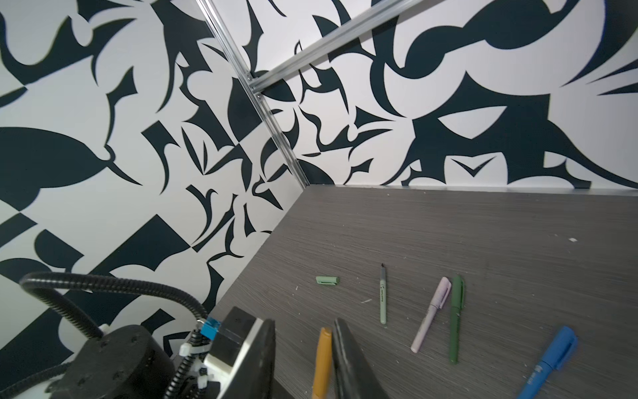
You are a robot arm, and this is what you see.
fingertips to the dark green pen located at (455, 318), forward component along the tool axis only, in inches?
Around 7.1 inches to go.
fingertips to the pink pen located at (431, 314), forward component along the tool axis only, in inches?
Around 7.8 inches to go.
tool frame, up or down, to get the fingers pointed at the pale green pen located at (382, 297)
In the gripper's frame, pointing straight at the pale green pen located at (382, 297) requires the gripper to move down.
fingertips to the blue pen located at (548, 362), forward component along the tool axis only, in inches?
Around 4.0 inches to go.
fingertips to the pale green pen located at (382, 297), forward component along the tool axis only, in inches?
Around 10.0 inches to go.
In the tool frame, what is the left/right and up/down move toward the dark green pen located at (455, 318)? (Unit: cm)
It's 25.0 centimetres to the right and 23.5 centimetres down in the gripper's frame.
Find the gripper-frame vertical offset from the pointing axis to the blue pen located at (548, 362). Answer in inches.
For the arm to point straight at the blue pen located at (548, 362), its up/down shift in gripper coordinates is 8.3 inches down.
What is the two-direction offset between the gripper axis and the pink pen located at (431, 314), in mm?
The alignment correction needed for the pink pen located at (431, 314) in the tool frame is 222 millimetres to the right and 248 millimetres down.
